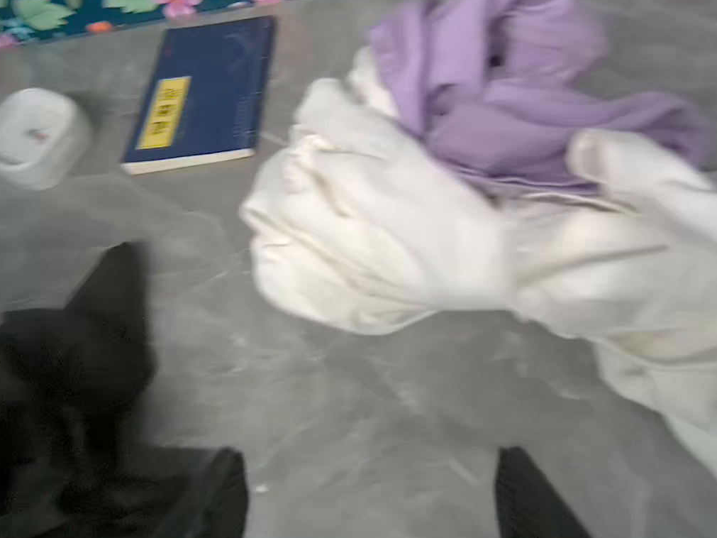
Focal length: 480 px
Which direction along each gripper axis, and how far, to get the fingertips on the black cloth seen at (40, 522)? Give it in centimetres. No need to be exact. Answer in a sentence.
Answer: Move the gripper 16 centimeters left, 15 centimeters down and 8 centimeters forward.
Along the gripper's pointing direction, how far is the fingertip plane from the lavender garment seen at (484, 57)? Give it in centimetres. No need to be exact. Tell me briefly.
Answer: 18 centimeters in the pointing direction.
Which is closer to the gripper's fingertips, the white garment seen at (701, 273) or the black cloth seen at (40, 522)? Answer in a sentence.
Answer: That would be the white garment.
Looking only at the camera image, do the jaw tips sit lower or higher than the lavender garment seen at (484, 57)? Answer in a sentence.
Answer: In the camera image, the jaw tips appear lower than the lavender garment seen at (484, 57).
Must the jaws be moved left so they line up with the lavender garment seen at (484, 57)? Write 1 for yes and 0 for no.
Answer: 0
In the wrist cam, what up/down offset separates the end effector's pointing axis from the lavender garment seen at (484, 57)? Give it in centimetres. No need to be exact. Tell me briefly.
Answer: About 4 centimeters up.
